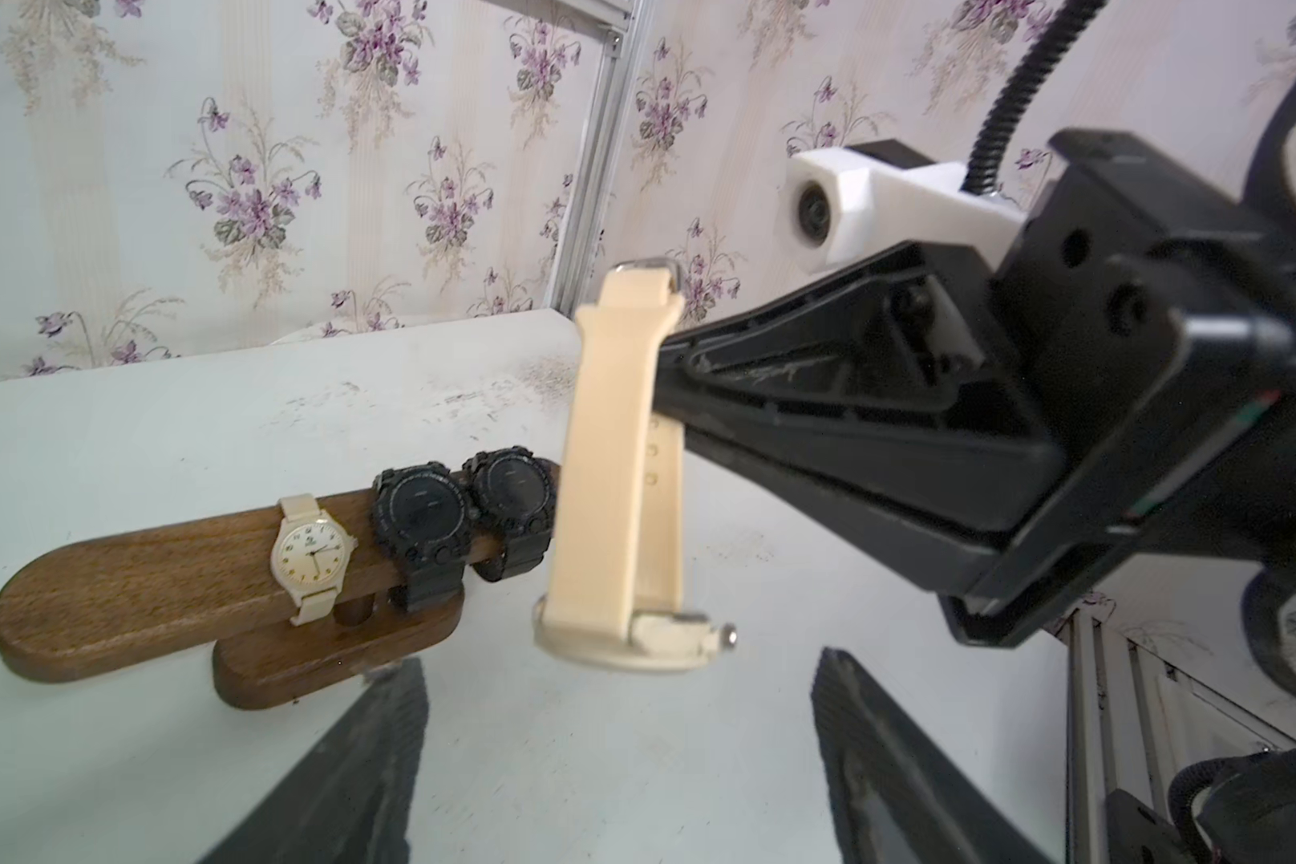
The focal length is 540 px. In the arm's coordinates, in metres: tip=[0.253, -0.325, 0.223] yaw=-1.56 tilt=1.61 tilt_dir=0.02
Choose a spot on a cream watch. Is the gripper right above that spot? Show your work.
Cream watch: at (617, 485)
Going straight down, the gripper lands: below the image
Error right in the image ≈ -0.010 m
Error up in the image ≈ 0.002 m
Image right, in the arm's axes = (cos(yaw), sin(yaw)) = (cos(-1.56), sin(-1.56)) = (0.011, -1.000)
Image up, in the arm's axes = (-sin(yaw), cos(yaw)) = (1.000, 0.011)
Move = error right × image right + error up × image up = -0.010 × (0.011, -1.000) + 0.002 × (1.000, 0.011) = (0.002, 0.010) m
Goal = tip + move = (0.253, -0.325) + (0.002, 0.010) = (0.255, -0.315) m
Distance to move = √(0.002² + 0.010²) = 0.010 m
Lined up (within 0.02 m)? 0.010 < 0.02, so yes
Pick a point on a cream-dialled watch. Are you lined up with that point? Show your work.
Cream-dialled watch: at (314, 552)
Going straight down, the gripper lands: below the image
Error right in the image ≈ -0.115 m
Error up in the image ≈ 0.128 m
Image right, in the arm's axes = (cos(yaw), sin(yaw)) = (cos(-1.56), sin(-1.56)) = (0.011, -1.000)
Image up, in the arm's axes = (-sin(yaw), cos(yaw)) = (1.000, 0.011)
Move = error right × image right + error up × image up = -0.115 × (0.011, -1.000) + 0.128 × (1.000, 0.011) = (0.127, 0.116) m
Goal = tip + move = (0.253, -0.325) + (0.127, 0.116) = (0.380, -0.209) m
Distance to move = √(0.127² + 0.116²) = 0.172 m
Lined up (within 0.02 m)? 0.172 ≥ 0.02, so no
